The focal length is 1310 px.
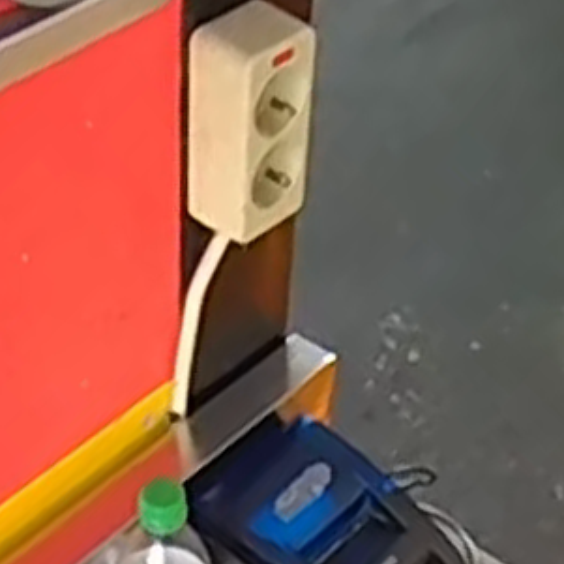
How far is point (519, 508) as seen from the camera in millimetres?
2022

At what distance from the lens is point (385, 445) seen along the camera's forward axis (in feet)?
7.009

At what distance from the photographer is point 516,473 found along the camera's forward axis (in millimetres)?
2080

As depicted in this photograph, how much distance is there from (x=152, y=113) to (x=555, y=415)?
1.684 metres

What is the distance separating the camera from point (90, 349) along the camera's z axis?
0.740 meters

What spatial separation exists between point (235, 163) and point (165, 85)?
0.175 ft

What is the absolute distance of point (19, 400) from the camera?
27.75 inches

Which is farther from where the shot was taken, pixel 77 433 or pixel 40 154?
pixel 77 433

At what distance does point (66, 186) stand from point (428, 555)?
1.014 ft

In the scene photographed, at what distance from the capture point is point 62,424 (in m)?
0.747

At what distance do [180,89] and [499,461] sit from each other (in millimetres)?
1527

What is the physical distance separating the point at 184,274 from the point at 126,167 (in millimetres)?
88

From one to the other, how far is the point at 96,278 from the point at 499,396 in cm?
164.7

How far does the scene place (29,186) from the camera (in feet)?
2.113

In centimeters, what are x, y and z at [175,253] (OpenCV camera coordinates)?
(-6.1, -1.6, 74.8)

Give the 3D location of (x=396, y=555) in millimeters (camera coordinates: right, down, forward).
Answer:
(68, 163, 776)

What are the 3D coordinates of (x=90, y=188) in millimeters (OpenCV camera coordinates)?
(-99, -48, 682)

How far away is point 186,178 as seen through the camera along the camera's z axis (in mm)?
717

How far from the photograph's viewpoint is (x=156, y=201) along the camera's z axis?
0.724 meters
